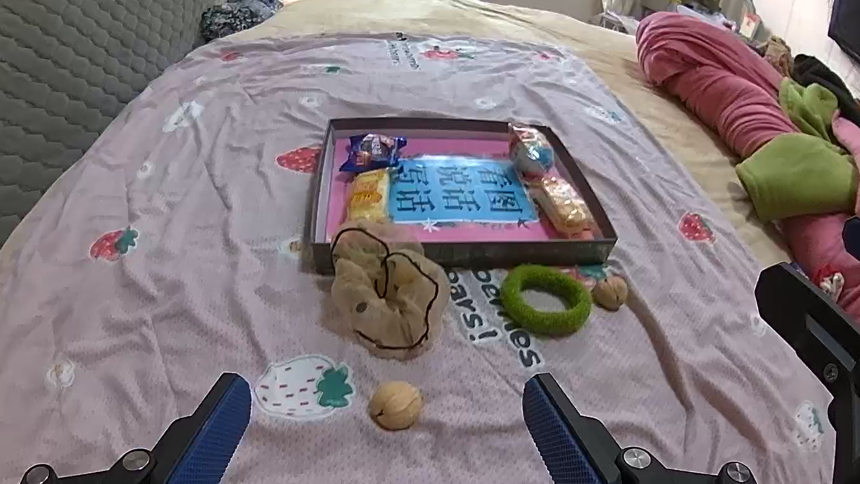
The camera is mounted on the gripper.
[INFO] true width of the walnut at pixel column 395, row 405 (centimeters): 3.4
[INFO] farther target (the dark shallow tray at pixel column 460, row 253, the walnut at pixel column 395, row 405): dark shallow tray
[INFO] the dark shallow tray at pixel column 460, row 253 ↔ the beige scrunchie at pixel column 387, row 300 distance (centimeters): 8.5
